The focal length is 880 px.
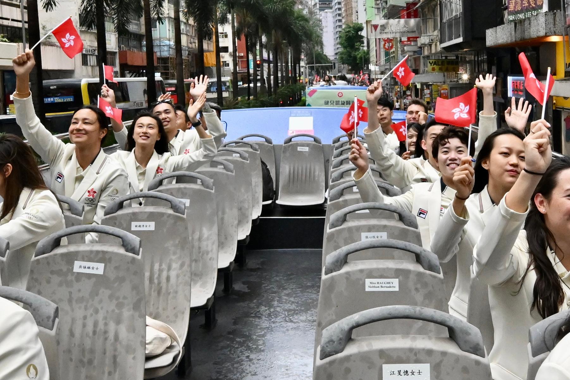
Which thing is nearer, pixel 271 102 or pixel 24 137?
pixel 24 137

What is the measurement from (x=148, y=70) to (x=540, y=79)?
13.0 metres

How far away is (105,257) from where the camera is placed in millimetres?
3944

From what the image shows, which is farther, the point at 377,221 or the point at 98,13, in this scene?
the point at 98,13

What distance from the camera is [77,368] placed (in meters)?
3.98

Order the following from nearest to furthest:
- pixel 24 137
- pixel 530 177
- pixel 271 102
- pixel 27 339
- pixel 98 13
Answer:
pixel 27 339 → pixel 530 177 → pixel 24 137 → pixel 98 13 → pixel 271 102

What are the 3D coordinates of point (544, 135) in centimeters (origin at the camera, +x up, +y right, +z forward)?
(20, 94, 314)

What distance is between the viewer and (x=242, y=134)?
1478 centimetres

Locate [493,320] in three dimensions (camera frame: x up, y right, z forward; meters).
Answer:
(-0.52, 0.83, 3.46)

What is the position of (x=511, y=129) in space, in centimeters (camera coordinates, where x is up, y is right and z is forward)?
(28, 106, 407)

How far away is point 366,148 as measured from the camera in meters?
6.89

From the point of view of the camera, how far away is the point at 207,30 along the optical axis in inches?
1524

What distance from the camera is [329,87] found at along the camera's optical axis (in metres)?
25.3

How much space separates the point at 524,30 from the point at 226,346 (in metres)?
20.3

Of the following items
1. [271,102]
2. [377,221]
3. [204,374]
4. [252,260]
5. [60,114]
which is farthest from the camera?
[271,102]

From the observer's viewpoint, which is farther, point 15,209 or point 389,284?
point 15,209

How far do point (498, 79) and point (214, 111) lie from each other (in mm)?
23414

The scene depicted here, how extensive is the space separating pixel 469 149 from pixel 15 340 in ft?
14.0

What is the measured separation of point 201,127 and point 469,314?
24.5ft

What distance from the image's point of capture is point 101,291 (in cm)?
396

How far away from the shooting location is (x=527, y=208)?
3.09 meters

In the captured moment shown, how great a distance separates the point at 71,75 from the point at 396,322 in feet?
197

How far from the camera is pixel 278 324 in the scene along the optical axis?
7.18 metres
